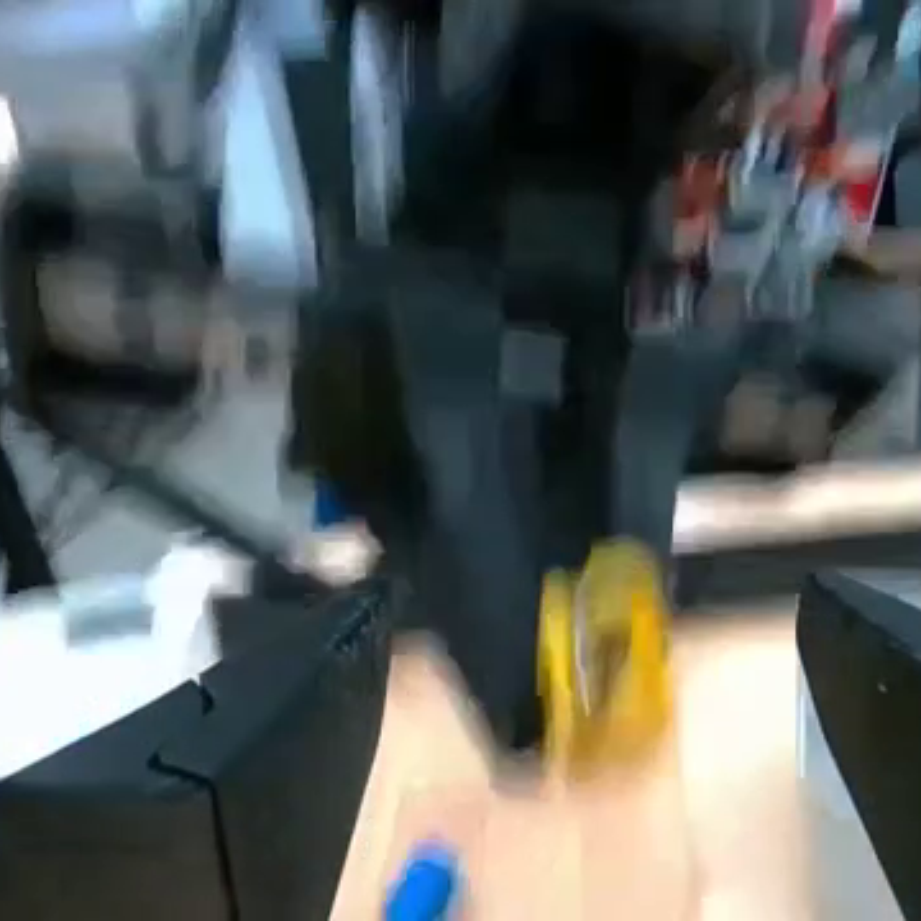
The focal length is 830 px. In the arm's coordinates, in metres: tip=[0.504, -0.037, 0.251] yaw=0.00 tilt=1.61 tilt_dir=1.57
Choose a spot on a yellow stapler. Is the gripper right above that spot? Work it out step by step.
Yellow stapler: at (605, 658)
Where the gripper would land: (592, 608)
Offset right in the image ≈ 0.000 m
Offset up in the image ≈ -0.008 m
Image right, in the arm's axes = (cos(yaw), sin(yaw)) = (cos(0.00), sin(0.00)) = (1.000, 0.000)
Image up, in the arm's axes = (-sin(yaw), cos(yaw)) = (0.000, 1.000)
Move = offset right × image right + offset up × image up = 0.000 × (1.000, 0.000) + (-0.008) × (0.000, 1.000) = (0.000, -0.008) m
New position = tip + move = (0.504, -0.037) + (0.000, -0.008) = (0.504, -0.045) m
Distance to move = √(0.000² + (-0.008)²) = 0.008 m
Lined up (within 0.02 m)? 0.008 < 0.02, so yes
